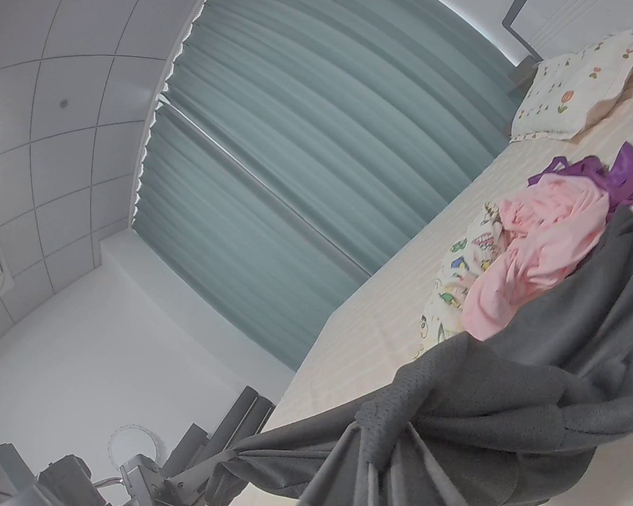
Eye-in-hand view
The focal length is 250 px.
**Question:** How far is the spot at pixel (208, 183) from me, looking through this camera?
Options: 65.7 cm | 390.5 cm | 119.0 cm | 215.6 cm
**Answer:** 215.6 cm

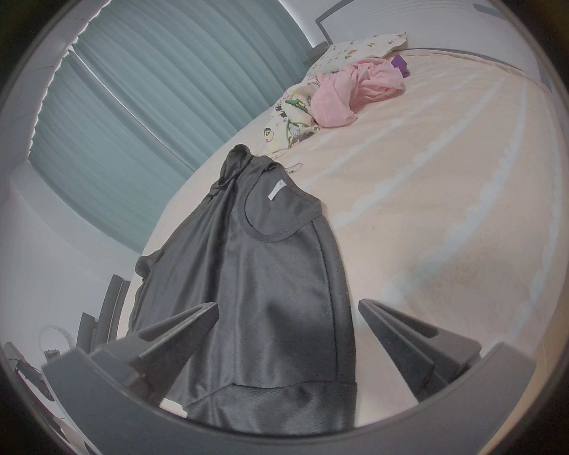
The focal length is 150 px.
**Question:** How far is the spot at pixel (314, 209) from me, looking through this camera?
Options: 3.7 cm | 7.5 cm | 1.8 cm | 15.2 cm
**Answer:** 15.2 cm

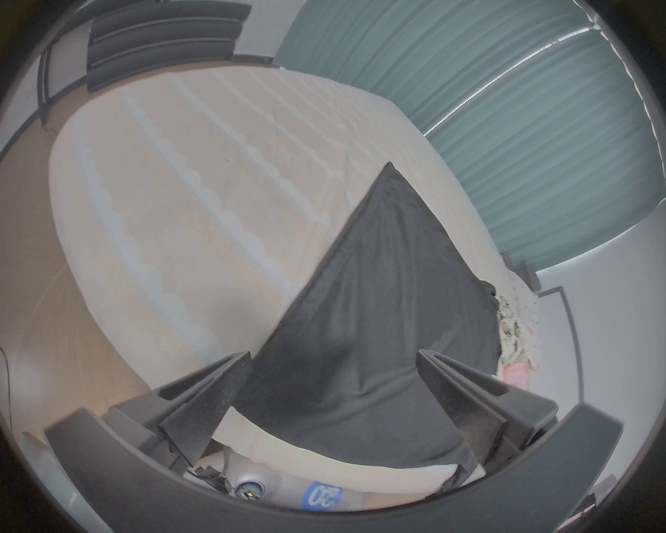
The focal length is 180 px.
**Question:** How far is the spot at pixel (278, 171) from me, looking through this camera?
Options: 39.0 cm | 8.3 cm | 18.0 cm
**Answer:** 18.0 cm

